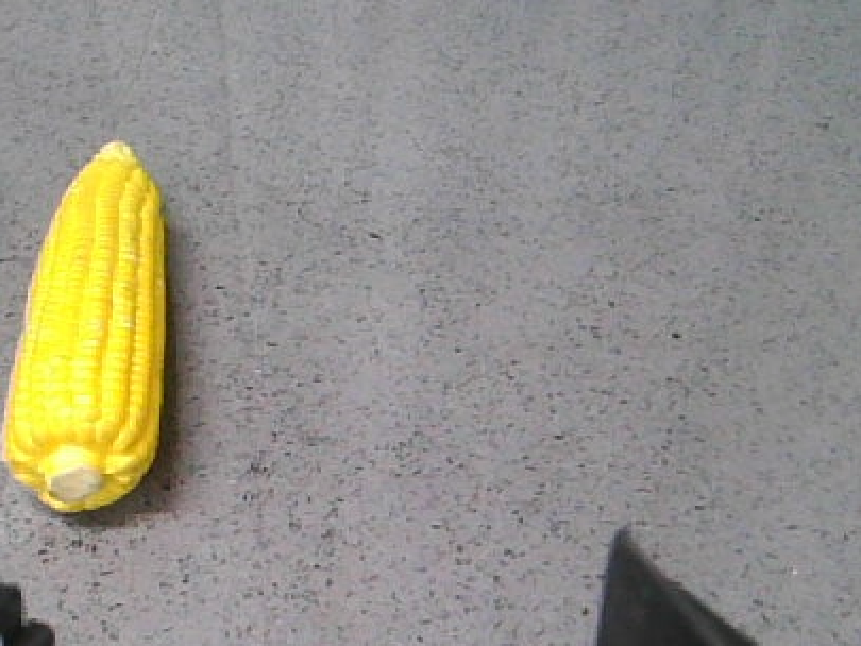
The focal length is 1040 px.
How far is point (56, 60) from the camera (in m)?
0.550
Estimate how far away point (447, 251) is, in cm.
43.6
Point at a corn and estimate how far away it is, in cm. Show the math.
Pixel: (94, 328)
Edge pixels: (26, 318), (167, 338)
Apparent size = sqrt((167 - 26)^2 + (338 - 318)^2) = 142 px
Physical size: about 4.7 cm
Distance from the camera = focal length * physical size / apparent size = 1040 * 4.7 / 142 = 34.4 cm
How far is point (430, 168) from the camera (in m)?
0.478
